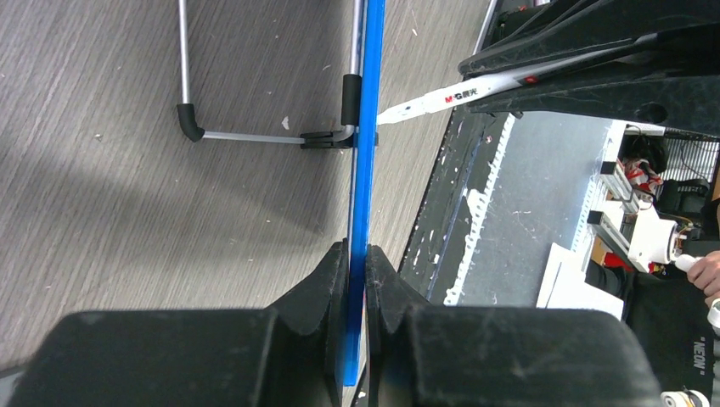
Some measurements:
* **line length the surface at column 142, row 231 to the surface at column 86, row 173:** 4.9 cm
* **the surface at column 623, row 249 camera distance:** 87.0 cm
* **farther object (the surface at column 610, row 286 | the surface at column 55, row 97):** The surface at column 610, row 286
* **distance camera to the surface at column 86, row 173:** 22.4 cm
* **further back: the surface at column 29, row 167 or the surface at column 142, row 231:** The surface at column 142, row 231
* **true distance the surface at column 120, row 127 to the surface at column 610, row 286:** 116.8 cm
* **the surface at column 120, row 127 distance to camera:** 23.2 cm
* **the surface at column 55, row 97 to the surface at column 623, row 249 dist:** 105.6 cm
